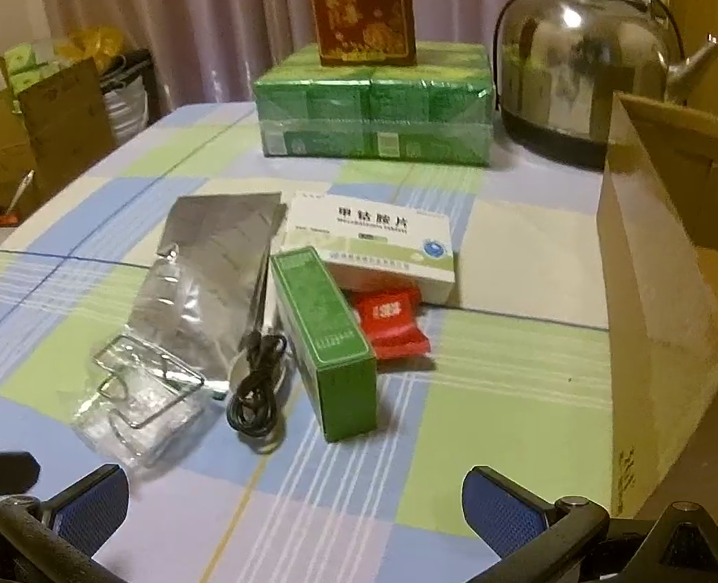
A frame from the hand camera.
How far is point x=237, y=418 away from point x=280, y=20, in cm? Digits only. 147.1
From where the camera stands, is point x=279, y=164 or point x=152, y=541 closer? point x=152, y=541
distance from camera to point x=280, y=274, in cm? Digits only. 30.3
Determine whether point x=278, y=50 or point x=380, y=336 is closer to the camera. point x=380, y=336
